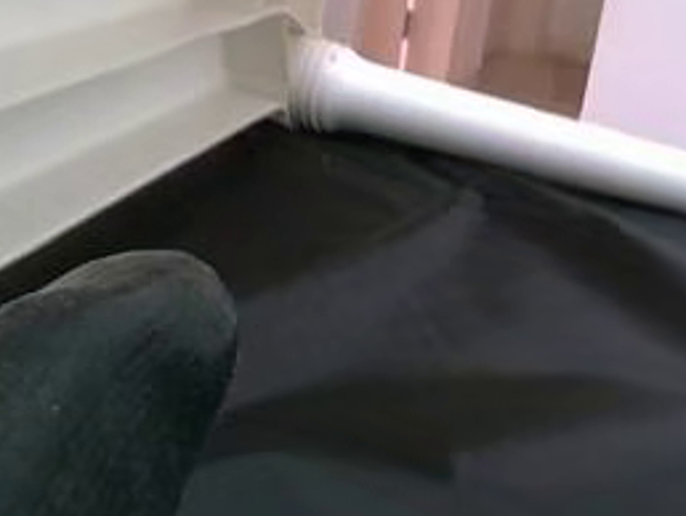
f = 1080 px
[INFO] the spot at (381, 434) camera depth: 32.1 centimetres
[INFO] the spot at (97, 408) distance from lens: 7.6 centimetres
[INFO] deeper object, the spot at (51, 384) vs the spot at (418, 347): the spot at (418, 347)
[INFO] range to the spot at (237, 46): 51.6 centimetres
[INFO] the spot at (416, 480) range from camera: 30.1 centimetres
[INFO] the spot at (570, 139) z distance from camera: 54.0 centimetres
